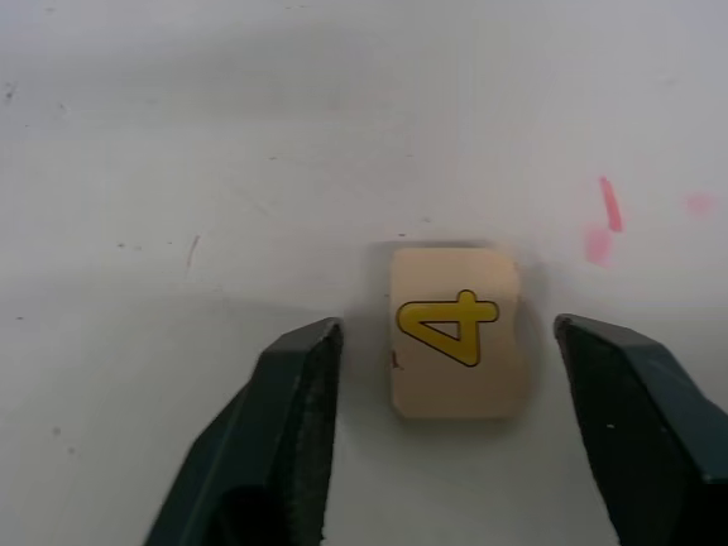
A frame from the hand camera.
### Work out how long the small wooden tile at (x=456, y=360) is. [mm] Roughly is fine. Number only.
36

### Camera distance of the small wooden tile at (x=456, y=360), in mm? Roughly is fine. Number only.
101

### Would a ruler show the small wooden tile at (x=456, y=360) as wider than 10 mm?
Yep

